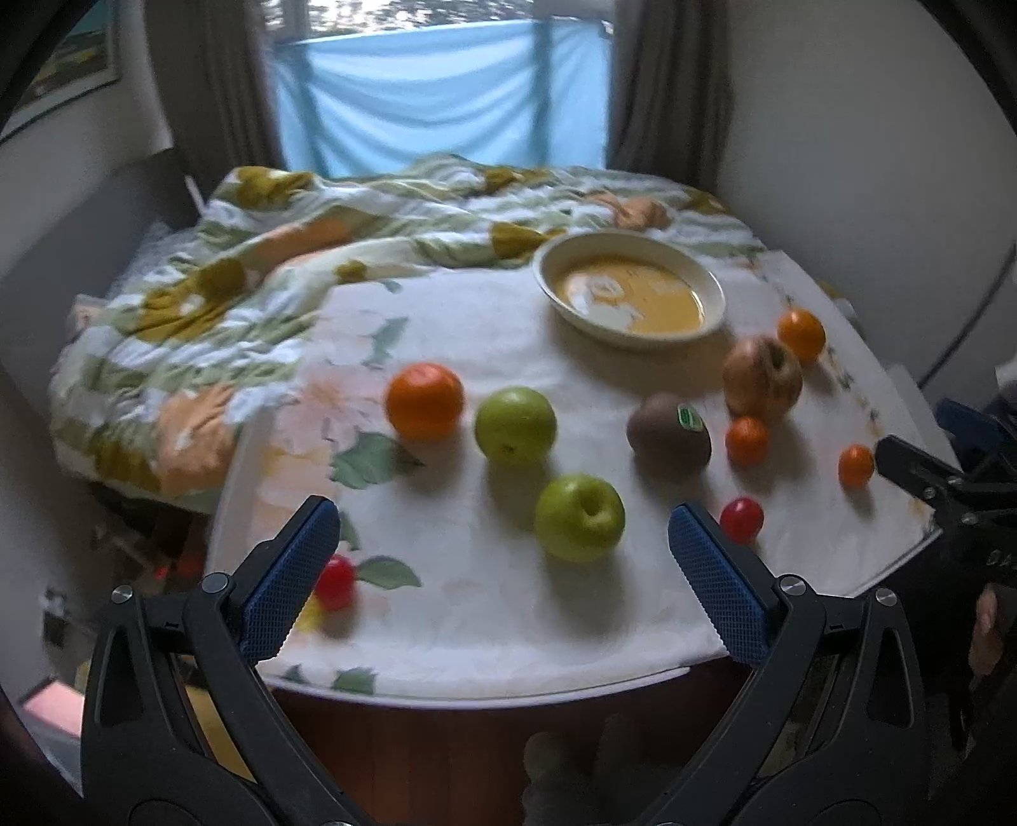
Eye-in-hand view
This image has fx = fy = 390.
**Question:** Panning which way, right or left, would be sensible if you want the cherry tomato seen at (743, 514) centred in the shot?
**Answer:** right

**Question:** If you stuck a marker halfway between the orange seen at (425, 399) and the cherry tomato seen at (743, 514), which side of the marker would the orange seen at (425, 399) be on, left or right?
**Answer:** left

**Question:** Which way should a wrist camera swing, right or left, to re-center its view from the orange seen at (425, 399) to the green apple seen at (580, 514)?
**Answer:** right

